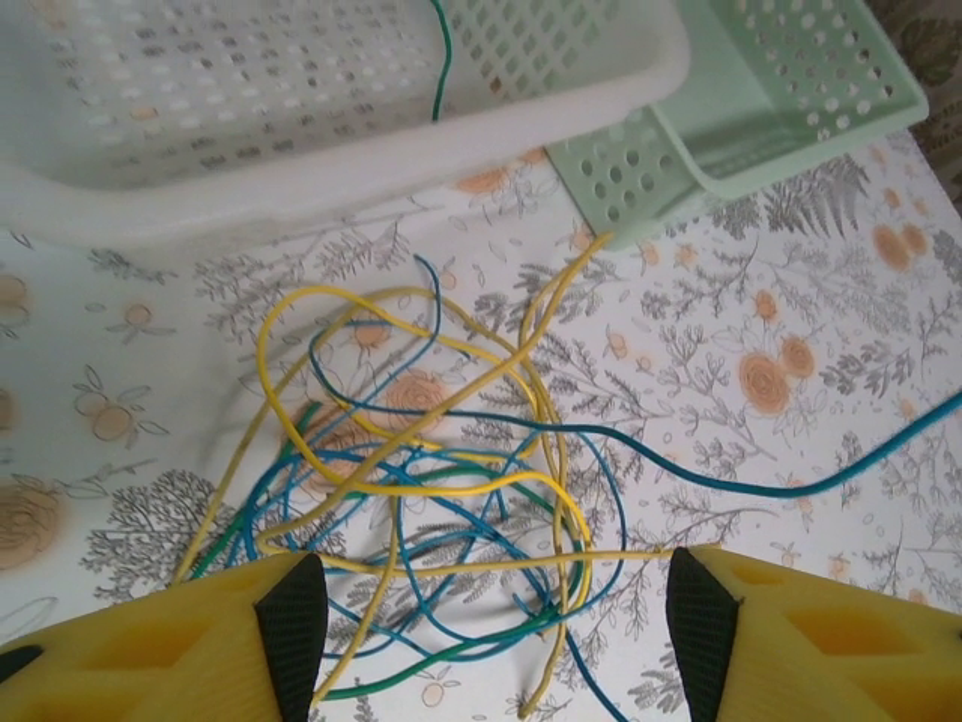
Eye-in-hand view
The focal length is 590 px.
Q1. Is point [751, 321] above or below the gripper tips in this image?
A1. above

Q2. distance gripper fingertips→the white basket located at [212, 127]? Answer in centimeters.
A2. about 24.4 centimeters

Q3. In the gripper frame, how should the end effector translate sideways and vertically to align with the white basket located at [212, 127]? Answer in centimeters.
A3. left 12.3 centimeters, up 5.3 centimeters

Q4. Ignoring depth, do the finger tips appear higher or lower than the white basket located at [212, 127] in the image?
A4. lower

